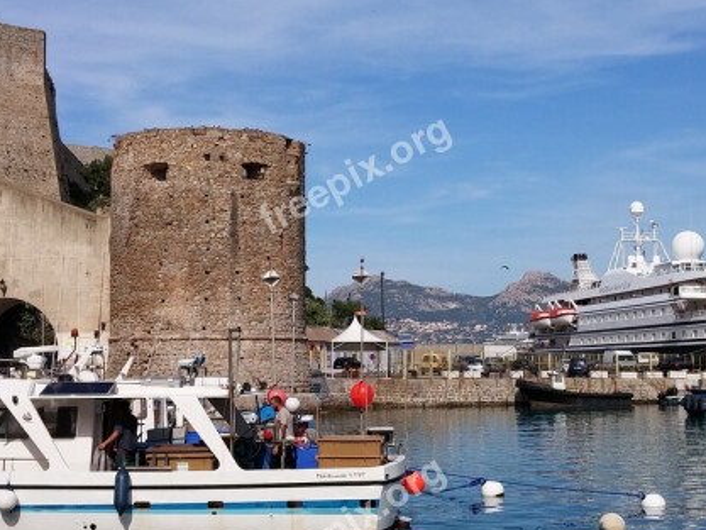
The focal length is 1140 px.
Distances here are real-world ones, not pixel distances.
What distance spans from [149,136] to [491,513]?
18780 mm

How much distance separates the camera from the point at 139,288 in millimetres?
32950

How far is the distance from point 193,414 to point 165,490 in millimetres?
1072

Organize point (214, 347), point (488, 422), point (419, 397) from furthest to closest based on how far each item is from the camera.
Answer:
point (419, 397) > point (488, 422) > point (214, 347)

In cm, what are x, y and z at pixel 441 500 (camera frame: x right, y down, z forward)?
(151, 402, 1960)

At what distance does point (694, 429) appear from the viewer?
34.9 metres

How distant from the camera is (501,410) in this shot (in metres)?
45.4

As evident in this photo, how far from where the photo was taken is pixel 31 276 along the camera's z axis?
1369 inches

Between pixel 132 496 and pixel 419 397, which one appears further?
pixel 419 397

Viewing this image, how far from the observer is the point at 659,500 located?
17926mm

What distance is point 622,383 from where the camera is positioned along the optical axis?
1988 inches

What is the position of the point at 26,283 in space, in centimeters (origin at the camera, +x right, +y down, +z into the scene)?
(-980, 55, 3471)

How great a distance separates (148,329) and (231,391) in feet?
56.4

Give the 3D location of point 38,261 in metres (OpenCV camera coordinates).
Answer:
(-9.46, -0.11, 34.74)

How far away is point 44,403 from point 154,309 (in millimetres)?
17066

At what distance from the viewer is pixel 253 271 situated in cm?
3294

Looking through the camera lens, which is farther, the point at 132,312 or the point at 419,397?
the point at 419,397

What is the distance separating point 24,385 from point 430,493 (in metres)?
7.91

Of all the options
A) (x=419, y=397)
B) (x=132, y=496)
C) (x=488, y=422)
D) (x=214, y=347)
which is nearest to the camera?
(x=132, y=496)

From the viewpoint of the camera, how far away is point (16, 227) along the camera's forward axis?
3480cm

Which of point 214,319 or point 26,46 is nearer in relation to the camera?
point 214,319

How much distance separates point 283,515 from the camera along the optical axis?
50.3 ft

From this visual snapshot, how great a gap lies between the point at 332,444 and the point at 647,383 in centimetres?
3764
